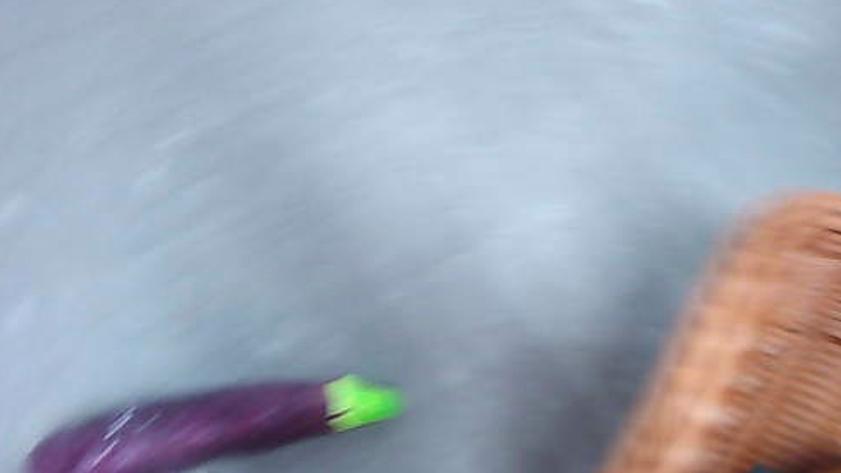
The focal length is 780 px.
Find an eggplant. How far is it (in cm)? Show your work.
Pixel: (198, 437)
Edges: (203, 392), (220, 457)
Apparent span = √((220 − 203)² + (457 − 392)²) = 67 px
True span ≈ 3.2 cm
Distance from the camera = focal length × true span ÷ apparent span = 780 × 3.2 ÷ 67 = 37.3 cm
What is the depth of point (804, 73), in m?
0.48
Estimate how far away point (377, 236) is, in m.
0.45
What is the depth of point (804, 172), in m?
0.45
